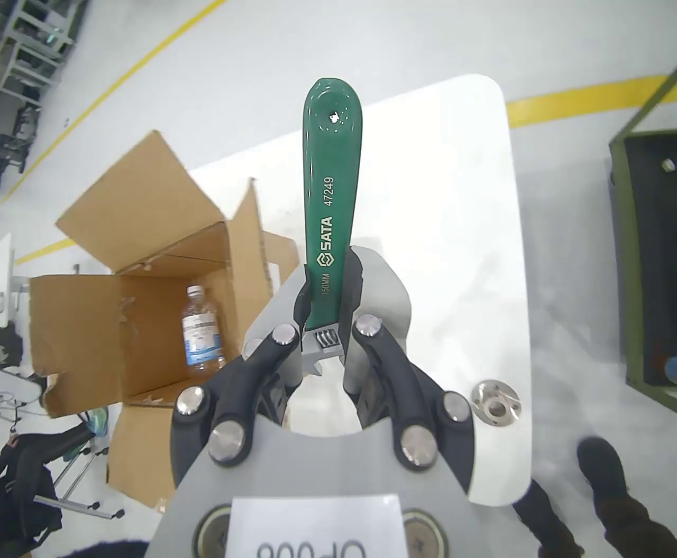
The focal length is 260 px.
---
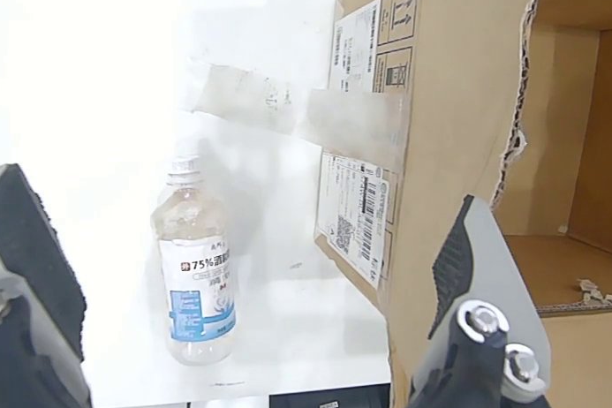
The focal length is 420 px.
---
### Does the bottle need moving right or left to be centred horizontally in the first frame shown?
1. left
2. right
2

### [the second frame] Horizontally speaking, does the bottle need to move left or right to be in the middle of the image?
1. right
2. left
1

